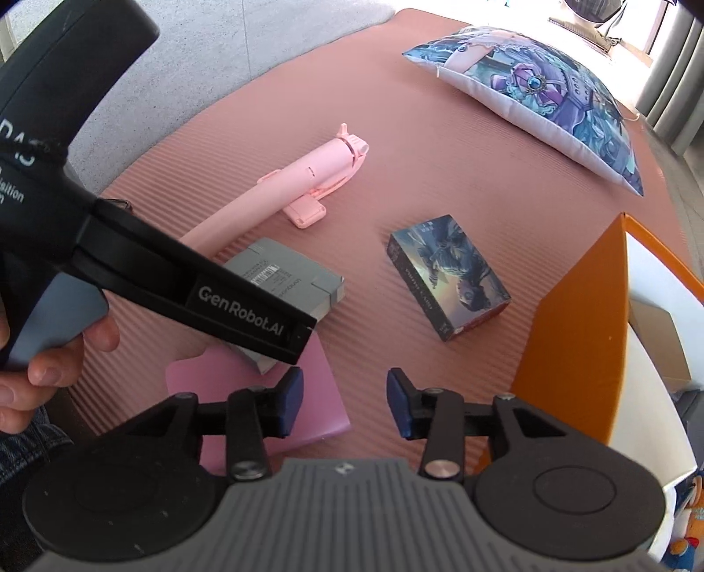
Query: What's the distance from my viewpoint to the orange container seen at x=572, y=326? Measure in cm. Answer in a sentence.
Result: The camera is separated from the orange container seen at x=572, y=326 by 16.1 centimeters.
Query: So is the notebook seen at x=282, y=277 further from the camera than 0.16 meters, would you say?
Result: Yes.
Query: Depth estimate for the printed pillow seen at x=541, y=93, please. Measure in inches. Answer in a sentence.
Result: From the lens, the printed pillow seen at x=541, y=93 is about 11.4 inches away.
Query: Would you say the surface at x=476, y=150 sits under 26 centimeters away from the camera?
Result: No.
